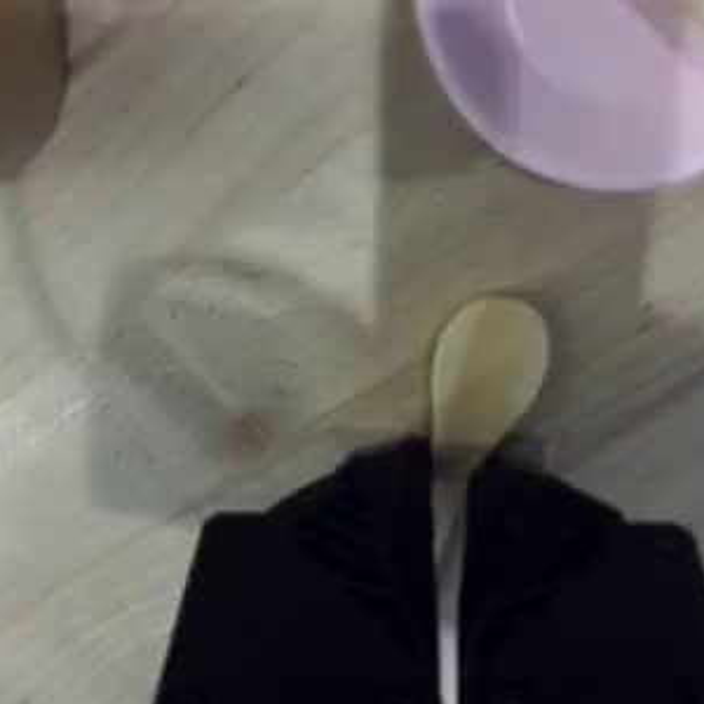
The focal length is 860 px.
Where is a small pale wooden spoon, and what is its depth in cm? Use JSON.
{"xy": [489, 371], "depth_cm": 20.5}
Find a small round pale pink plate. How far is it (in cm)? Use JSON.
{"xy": [594, 83], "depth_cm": 16.7}
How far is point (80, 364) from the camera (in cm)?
20.2
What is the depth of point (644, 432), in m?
0.204
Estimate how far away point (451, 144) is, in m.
0.178
